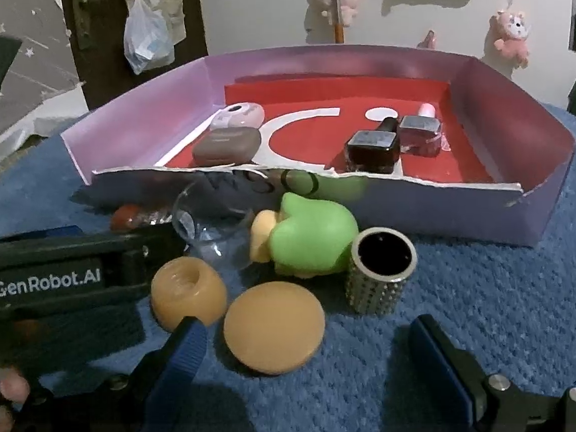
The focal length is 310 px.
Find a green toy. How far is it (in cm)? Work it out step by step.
Pixel: (308, 239)
Edges: (295, 275), (311, 199)
Apparent span = √((311 − 295)² + (275 − 199)²) = 78 px
Real span ≈ 3.3 cm
Distance = focal length × real span / apparent span = 310 × 3.3 / 78 = 13.1 cm
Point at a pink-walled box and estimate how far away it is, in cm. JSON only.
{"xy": [121, 147], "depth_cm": 23.0}
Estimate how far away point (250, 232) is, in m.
0.138
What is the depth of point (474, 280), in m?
0.133
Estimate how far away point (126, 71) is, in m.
0.856
